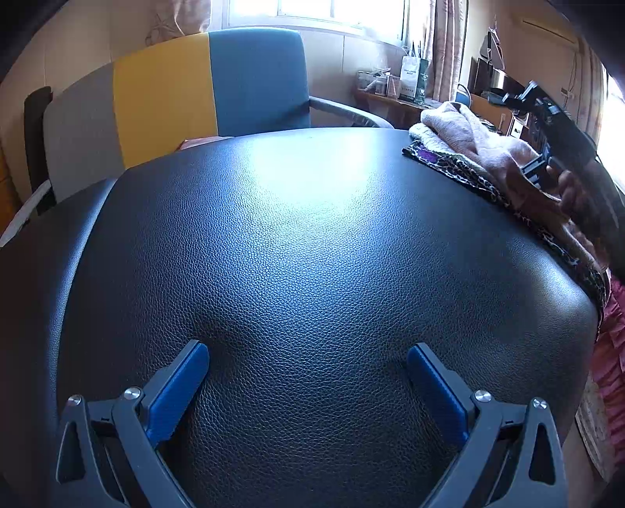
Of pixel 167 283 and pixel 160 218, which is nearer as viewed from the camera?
pixel 167 283

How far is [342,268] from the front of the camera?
16.6cm

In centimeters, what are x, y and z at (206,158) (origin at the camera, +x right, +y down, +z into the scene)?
(-14.5, -16.2, 29.8)

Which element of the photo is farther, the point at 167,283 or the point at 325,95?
the point at 325,95

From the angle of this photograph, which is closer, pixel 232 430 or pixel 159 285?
pixel 232 430

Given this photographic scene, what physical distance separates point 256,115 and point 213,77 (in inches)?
9.58

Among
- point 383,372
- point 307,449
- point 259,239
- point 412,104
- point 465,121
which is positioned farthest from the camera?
point 412,104

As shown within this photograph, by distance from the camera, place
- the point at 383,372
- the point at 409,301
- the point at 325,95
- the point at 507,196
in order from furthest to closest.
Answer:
the point at 325,95
the point at 507,196
the point at 409,301
the point at 383,372

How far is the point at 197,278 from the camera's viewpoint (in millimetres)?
158

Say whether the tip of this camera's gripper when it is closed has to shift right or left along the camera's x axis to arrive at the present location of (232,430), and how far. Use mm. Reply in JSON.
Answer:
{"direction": "left", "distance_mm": 36}

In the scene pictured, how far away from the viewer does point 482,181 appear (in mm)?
254

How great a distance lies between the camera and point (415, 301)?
14.8 centimetres

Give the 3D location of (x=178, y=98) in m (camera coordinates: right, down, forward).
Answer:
(-0.463, -0.625, 0.612)

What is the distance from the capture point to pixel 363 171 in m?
0.27

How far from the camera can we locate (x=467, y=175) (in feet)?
0.89

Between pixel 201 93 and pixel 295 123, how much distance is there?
41.5 cm

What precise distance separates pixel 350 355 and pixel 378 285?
0.05 metres

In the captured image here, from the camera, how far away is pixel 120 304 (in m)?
0.14

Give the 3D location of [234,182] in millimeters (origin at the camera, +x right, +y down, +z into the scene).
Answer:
(-80, -98, 245)

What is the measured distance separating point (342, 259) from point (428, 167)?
245mm

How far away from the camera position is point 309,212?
8.22 inches

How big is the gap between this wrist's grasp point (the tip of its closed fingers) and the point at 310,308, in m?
0.02

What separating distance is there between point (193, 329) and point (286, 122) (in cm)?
97.9

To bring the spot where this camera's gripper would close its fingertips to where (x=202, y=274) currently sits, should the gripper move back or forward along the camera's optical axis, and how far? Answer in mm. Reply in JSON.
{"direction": "forward", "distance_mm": 30}

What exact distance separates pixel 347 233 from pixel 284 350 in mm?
108

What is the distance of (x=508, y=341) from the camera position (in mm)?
123

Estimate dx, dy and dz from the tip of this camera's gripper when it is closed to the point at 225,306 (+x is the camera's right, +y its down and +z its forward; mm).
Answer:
(-50, -12, 13)
